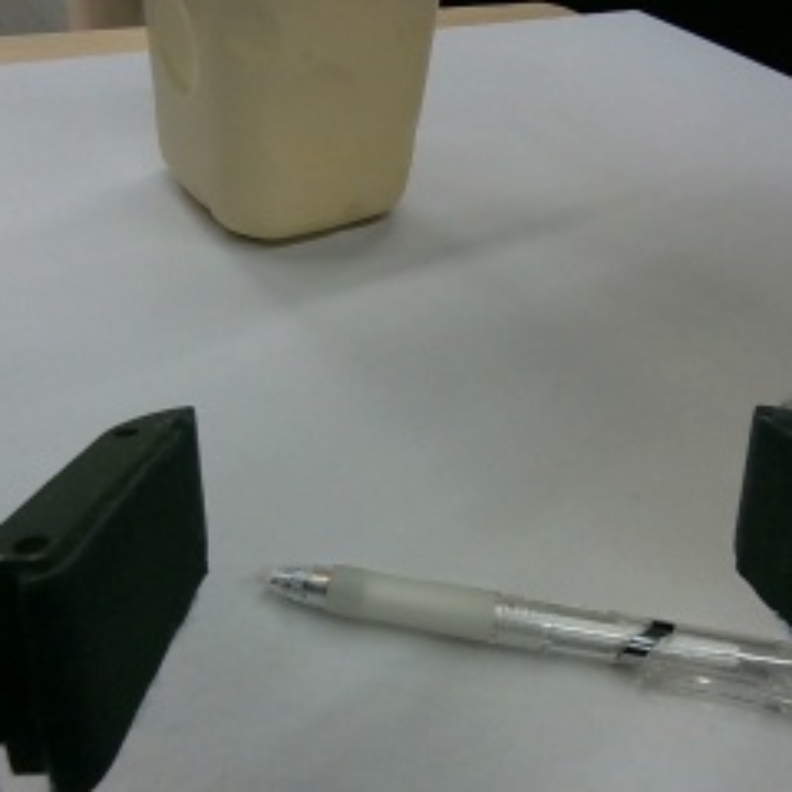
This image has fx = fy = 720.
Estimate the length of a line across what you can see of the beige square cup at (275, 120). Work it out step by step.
Physical size ≈ 9.8 cm
Edges: (156, 120), (417, 120)
Size in the image = 417 - 156 = 261 px
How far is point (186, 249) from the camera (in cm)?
26.5
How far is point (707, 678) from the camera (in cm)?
16.6
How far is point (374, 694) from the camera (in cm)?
15.5
